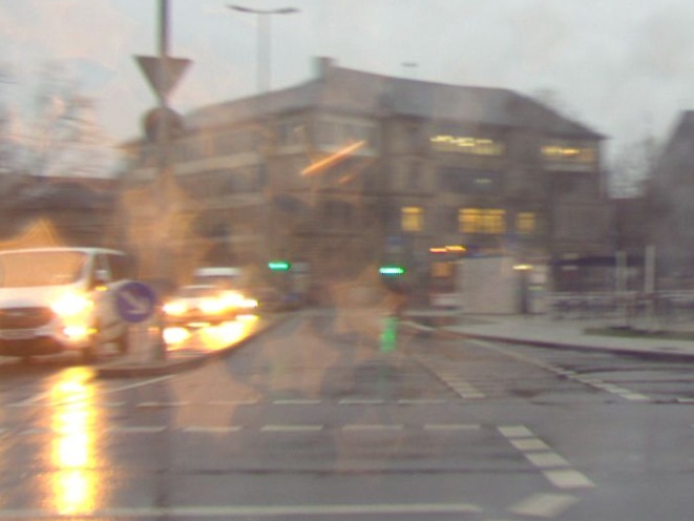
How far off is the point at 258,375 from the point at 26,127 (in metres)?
57.1

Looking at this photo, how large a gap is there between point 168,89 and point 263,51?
2735 centimetres

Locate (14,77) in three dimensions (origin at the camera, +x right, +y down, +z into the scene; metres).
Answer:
(-19.91, -11.14, 71.46)

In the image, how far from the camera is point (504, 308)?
50650 millimetres

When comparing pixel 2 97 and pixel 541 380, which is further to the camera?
pixel 2 97

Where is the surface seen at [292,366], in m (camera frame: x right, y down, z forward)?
(-0.76, 1.63, 17.43)

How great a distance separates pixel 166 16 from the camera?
56.0 ft

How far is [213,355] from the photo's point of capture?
58.4 ft

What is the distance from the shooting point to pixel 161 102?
17.0 m

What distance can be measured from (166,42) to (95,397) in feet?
20.6

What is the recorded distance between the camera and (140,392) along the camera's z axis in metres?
13.1

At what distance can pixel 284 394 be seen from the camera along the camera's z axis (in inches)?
495

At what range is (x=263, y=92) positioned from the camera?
4404 cm

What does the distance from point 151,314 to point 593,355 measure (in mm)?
8764

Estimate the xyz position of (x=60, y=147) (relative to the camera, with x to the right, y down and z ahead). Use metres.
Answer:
(-16.15, -6.47, 67.01)

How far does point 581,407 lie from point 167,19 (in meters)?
9.65

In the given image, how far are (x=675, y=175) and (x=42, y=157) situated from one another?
2007 inches

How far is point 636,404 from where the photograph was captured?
34.6ft

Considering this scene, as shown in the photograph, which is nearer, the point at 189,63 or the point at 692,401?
the point at 692,401

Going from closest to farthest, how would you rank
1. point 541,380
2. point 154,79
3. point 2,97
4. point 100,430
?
point 541,380, point 100,430, point 154,79, point 2,97

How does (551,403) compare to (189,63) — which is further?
(189,63)

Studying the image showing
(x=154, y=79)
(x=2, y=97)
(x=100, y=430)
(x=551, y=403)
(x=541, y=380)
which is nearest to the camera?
(x=551, y=403)

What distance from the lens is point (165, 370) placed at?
15418 mm
